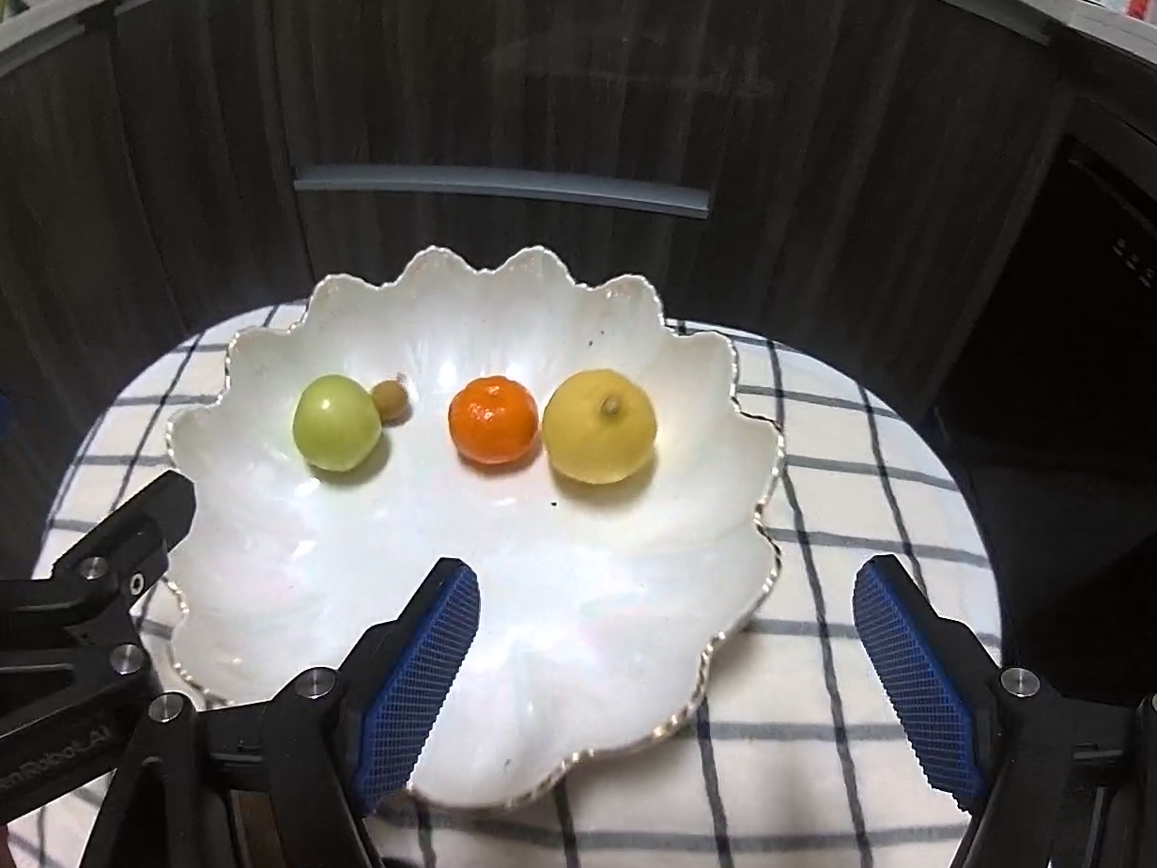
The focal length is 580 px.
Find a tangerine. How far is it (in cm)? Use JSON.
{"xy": [493, 419], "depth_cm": 27.2}
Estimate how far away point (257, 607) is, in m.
0.201
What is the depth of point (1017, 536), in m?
0.600
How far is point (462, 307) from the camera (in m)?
0.321
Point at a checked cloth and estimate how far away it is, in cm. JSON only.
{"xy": [862, 511], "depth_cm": 30.9}
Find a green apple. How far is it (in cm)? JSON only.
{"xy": [338, 422], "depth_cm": 24.9}
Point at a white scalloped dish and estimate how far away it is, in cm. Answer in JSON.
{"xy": [300, 605], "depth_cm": 21.8}
